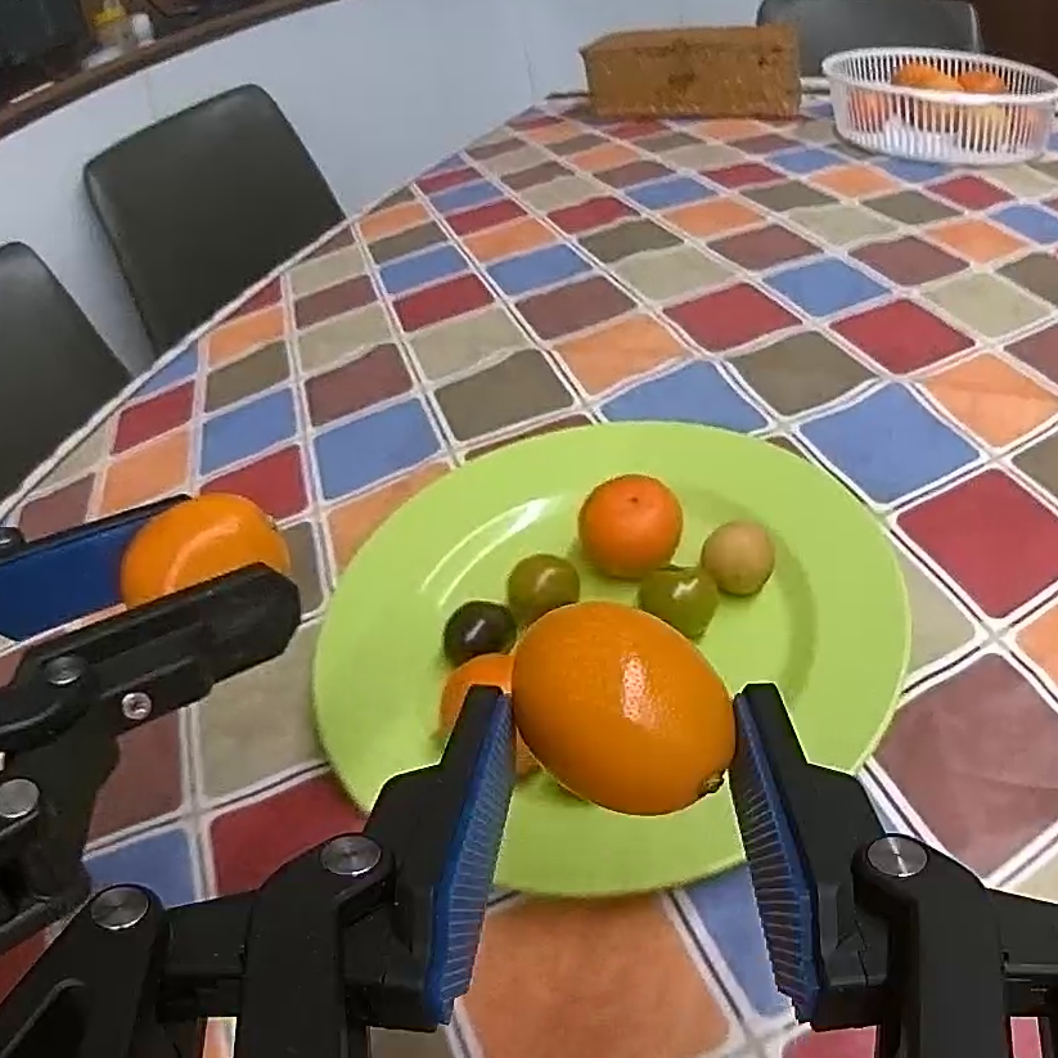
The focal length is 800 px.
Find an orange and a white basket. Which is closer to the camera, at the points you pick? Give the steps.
Orange: at (620, 706), depth ≈ 10.9 cm
White basket: at (927, 125), depth ≈ 66.4 cm
Comparison: 10.9 < 66.4
Answer: orange
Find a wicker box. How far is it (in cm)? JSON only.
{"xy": [706, 67], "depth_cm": 81.7}
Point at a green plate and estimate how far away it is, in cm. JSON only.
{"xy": [827, 630], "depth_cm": 27.0}
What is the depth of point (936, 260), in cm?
51.2
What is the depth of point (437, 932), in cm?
7.1
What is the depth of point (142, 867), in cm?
23.3
